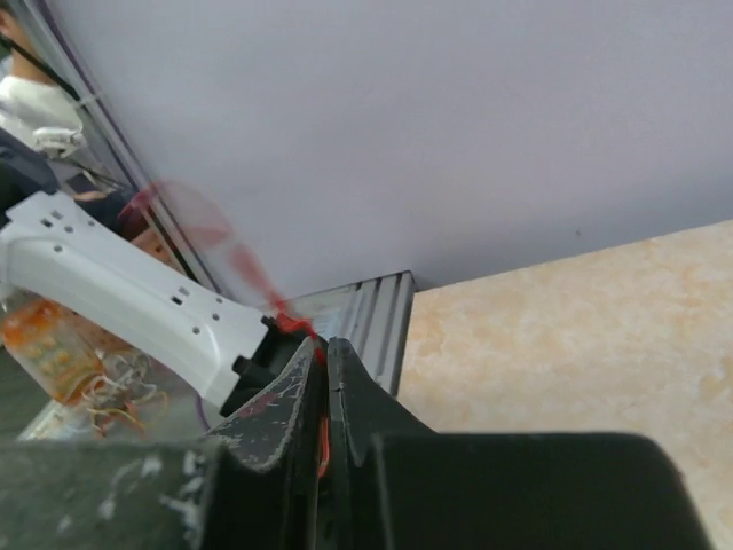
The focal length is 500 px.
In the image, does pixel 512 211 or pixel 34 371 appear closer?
pixel 512 211

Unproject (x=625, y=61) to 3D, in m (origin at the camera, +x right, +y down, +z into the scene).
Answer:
(0.254, -0.210, 0.496)

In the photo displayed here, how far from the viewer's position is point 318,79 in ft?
1.828

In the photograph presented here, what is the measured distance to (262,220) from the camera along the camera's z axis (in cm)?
67.6

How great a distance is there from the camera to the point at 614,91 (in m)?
0.513

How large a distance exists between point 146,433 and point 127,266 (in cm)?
32.8

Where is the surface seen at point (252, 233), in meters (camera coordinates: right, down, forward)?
(-0.161, -0.059, 0.691)

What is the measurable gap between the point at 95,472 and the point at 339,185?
608 mm

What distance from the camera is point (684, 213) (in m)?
0.561

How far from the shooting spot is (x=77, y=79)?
22.73 inches

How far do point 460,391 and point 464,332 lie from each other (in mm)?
85

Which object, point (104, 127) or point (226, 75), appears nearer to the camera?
point (226, 75)

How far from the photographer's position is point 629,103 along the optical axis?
0.516 metres

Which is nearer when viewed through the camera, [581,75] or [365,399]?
[365,399]

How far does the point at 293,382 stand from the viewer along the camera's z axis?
0.105 m

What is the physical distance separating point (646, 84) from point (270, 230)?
467 mm

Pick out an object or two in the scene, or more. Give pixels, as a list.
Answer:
- red cable [322,441]

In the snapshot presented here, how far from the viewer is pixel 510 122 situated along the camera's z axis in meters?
0.547
